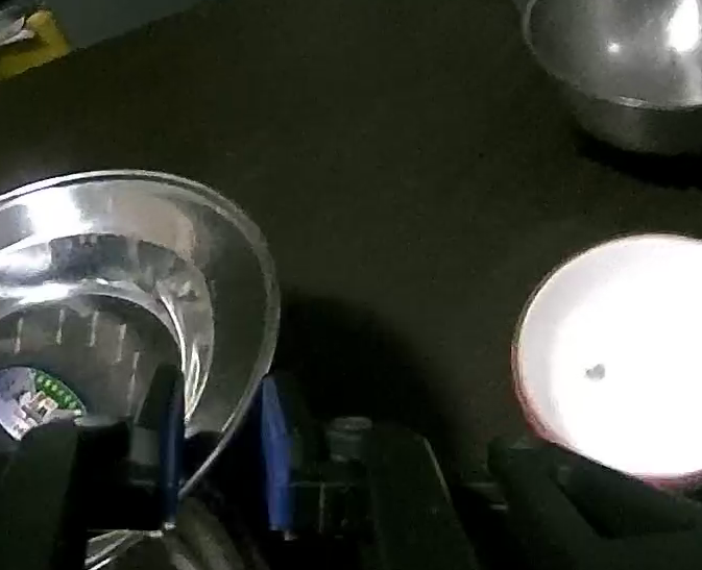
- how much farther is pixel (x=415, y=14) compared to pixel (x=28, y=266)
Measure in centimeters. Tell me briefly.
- 21.1cm farther.
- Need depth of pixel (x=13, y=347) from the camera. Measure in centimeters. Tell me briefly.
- It's about 21.2cm away.
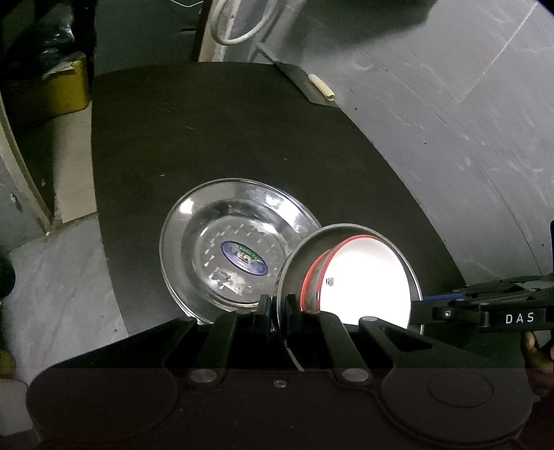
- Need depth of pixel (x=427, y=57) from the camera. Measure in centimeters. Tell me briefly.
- It's about 30.8cm away.
